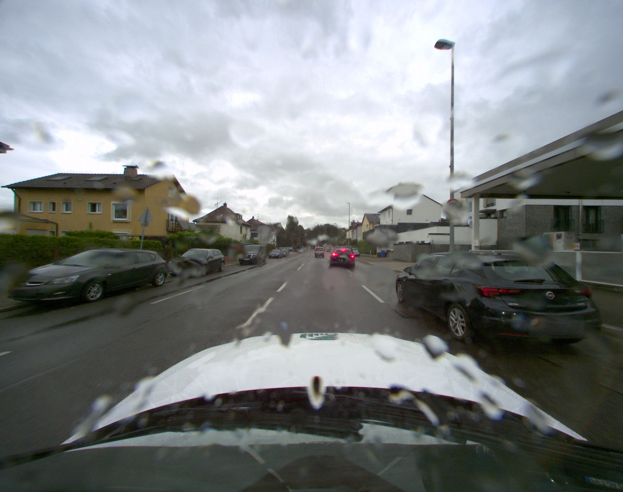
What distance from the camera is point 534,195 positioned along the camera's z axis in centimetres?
1403

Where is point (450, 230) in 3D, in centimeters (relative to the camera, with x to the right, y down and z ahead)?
(1353, -141, 2338)

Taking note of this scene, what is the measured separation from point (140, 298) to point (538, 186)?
18634 mm

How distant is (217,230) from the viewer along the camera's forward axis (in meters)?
45.4

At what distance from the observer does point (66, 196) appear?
22.4m

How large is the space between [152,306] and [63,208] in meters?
26.2

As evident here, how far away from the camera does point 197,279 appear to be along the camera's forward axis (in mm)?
11724

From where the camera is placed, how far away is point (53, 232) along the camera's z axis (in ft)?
74.4

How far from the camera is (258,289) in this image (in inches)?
351

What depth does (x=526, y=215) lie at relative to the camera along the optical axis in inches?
748

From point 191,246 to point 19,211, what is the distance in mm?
19577

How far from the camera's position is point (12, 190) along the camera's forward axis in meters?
21.7

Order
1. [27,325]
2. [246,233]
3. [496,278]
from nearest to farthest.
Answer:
[496,278] < [27,325] < [246,233]

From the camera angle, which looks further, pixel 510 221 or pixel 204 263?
pixel 510 221

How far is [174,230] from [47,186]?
11.4m

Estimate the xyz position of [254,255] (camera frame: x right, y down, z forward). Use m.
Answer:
(-5.94, 1.02, 22.56)

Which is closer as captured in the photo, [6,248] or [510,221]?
[6,248]

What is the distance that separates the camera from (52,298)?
604 centimetres

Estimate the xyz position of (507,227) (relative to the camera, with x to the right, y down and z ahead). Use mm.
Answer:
(17221, -1497, 20909)

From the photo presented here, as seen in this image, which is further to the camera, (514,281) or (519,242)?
(519,242)

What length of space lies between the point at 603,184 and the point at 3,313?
914 inches

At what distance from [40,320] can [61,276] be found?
1.14 m

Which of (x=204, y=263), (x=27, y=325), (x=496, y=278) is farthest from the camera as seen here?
(x=204, y=263)
